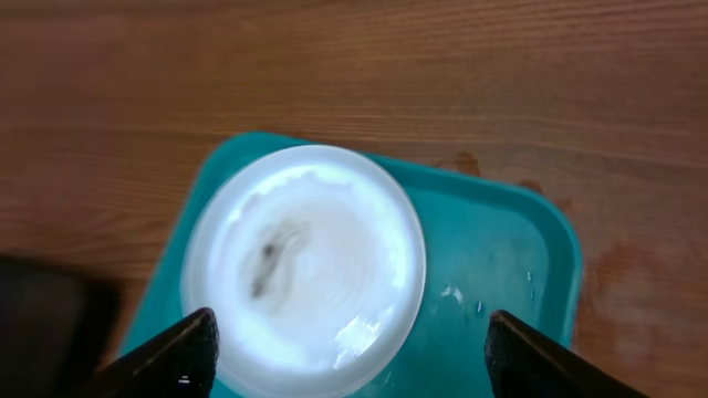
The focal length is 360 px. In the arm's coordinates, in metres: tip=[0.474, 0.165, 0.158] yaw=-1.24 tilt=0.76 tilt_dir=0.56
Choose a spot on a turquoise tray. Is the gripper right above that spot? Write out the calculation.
Turquoise tray: pixel (505, 259)
Going straight down, the gripper lands at: (400, 319)
Error right in the image ≈ 0.072 m
Error up in the image ≈ 0.039 m
Image right, in the arm's axes = (cos(yaw), sin(yaw)) = (cos(-1.24), sin(-1.24)) = (0.325, -0.946)
Image up, in the arm's axes = (-sin(yaw), cos(yaw)) = (0.946, 0.325)
Move = error right × image right + error up × image up = 0.072 × (0.325, -0.946) + 0.039 × (0.946, 0.325) = (0.060, -0.055) m
New position = tip + move = (0.474, 0.165) + (0.060, -0.055) = (0.534, 0.110) m
Length of the move = √(0.060² + (-0.055)²) = 0.081 m
Lined up (within 0.02 m)? 0.081 ≥ 0.02, so no
